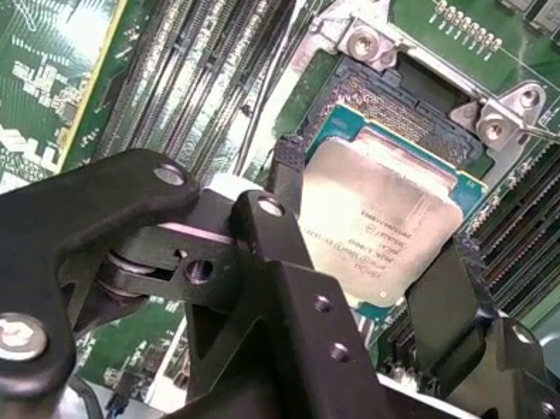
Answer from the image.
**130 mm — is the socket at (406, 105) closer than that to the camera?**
no

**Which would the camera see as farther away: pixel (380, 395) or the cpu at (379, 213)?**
the cpu at (379, 213)

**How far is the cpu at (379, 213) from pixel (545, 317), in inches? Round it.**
~4 in

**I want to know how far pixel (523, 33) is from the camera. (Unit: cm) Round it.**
~16 cm

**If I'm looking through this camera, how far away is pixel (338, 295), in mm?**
~89 mm

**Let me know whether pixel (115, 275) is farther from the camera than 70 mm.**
yes

